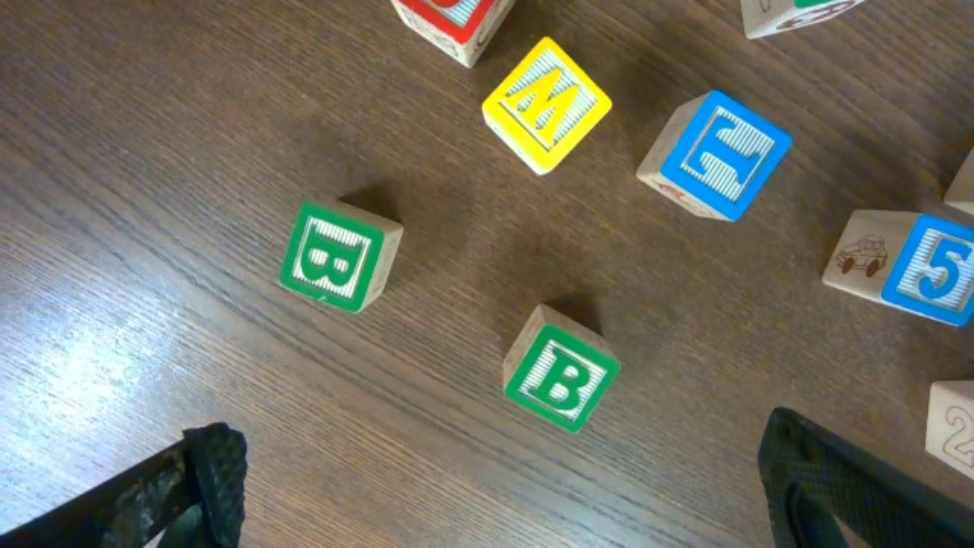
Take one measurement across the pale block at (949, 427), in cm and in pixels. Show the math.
Real size ~ 3.2 cm
Edges: (949, 382), (949, 465)
Size in pixels = 465 - 382 = 83 px
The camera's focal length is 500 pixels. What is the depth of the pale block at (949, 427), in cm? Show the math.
Depth = focal length * real size / size in pixels = 500 * 3.2 / 83 = 19.3 cm
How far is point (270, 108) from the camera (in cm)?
18.8
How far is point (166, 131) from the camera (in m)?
0.191
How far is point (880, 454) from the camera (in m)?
0.199
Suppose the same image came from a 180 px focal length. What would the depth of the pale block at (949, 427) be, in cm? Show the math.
Depth = focal length * real size / size in pixels = 180 * 3.2 / 83 = 6.9 cm
